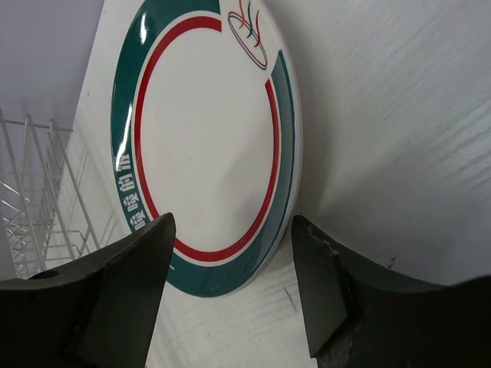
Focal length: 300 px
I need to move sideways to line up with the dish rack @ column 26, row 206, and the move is 22.9 cm left.
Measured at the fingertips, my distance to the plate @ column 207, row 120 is 8.6 cm.
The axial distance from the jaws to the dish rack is 10.3 cm.
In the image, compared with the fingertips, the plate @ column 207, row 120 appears higher.
